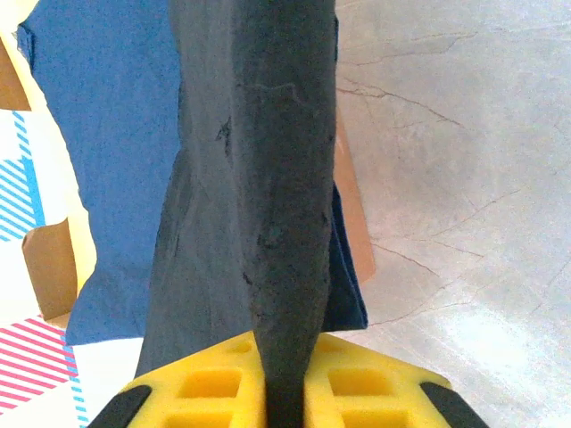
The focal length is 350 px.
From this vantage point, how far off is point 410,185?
Roughly 13 centimeters from the viewpoint.
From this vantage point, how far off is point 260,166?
Roughly 5 centimeters from the viewpoint.
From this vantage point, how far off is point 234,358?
Roughly 7 centimeters from the viewpoint.
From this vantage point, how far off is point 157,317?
Roughly 13 centimeters from the viewpoint.
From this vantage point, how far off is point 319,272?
Roughly 6 centimeters from the viewpoint.
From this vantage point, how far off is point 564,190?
Roughly 10 centimeters from the viewpoint.
